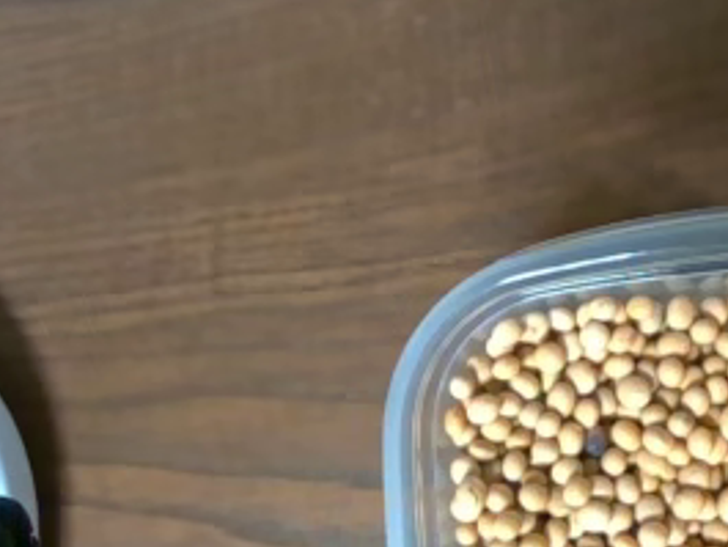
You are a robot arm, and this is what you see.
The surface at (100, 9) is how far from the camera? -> roughly 13.1 in
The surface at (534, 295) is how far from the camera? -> roughly 7.6 in
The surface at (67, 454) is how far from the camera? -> roughly 12.4 in
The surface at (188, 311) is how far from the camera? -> roughly 11.9 in
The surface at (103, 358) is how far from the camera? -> roughly 12.4 in
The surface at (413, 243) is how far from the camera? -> roughly 10.8 in
